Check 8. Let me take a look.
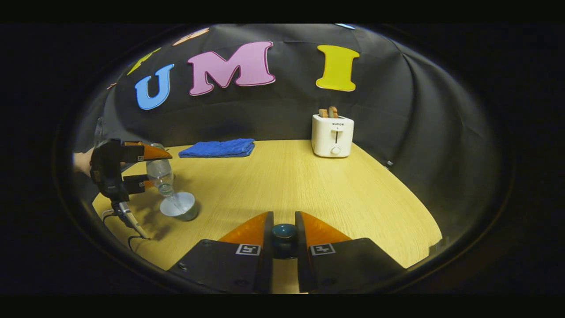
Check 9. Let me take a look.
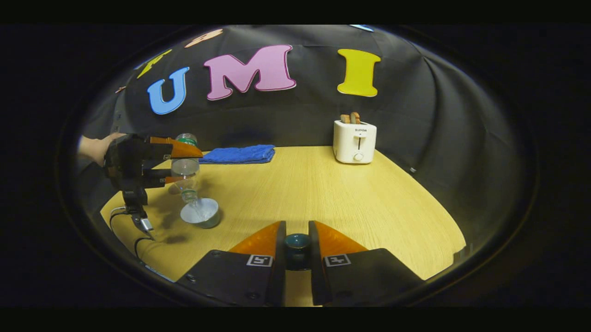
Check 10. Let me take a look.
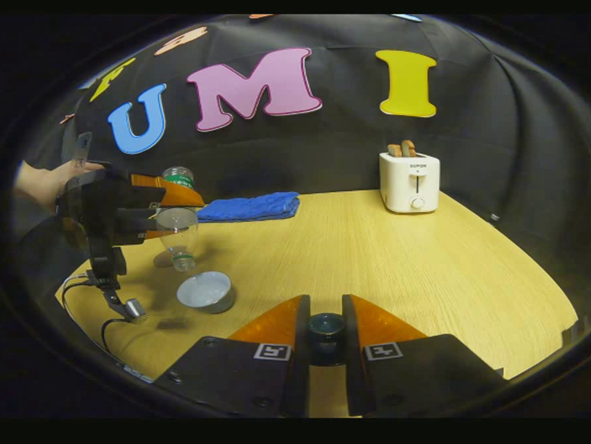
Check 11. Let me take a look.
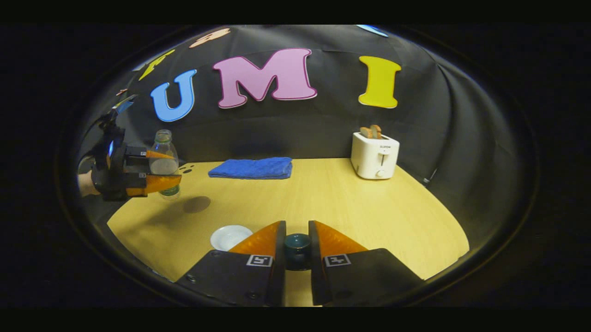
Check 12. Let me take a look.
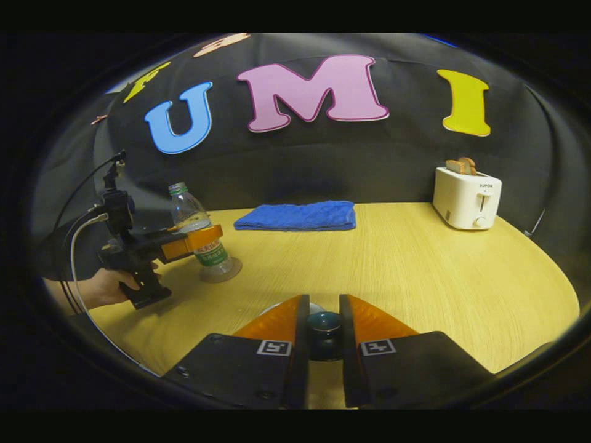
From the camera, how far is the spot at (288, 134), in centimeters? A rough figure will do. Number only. 51
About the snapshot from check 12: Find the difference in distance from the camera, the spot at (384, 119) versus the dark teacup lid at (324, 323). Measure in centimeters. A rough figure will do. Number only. 32
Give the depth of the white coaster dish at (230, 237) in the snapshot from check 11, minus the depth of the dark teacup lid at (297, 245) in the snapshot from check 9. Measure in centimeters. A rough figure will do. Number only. 13
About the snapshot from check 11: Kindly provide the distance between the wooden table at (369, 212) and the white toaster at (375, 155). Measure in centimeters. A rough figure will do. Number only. 21
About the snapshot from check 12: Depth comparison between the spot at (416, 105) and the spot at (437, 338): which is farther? spot at (416, 105)
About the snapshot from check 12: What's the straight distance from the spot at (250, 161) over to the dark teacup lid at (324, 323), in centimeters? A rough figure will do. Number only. 59
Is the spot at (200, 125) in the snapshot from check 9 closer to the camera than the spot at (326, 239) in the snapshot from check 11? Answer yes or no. No
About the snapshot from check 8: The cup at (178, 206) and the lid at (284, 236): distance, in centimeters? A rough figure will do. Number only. 25
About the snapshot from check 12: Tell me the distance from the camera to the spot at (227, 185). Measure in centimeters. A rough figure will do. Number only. 68
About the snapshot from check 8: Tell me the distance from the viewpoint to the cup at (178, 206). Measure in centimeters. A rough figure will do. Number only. 22
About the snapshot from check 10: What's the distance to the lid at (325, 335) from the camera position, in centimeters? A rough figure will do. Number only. 10
